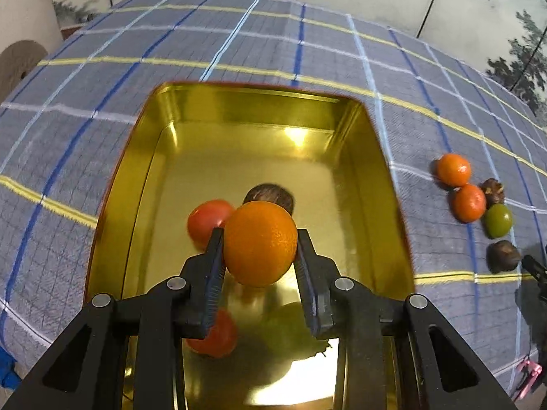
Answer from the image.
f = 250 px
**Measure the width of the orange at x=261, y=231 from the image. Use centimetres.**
3.0 centimetres, roughly.

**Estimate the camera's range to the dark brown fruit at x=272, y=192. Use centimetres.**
The depth is 16.9 centimetres.

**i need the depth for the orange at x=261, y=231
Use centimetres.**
Close to 9.8 centimetres.

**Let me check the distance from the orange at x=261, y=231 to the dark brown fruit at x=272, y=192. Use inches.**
Somewhere around 2.8 inches.

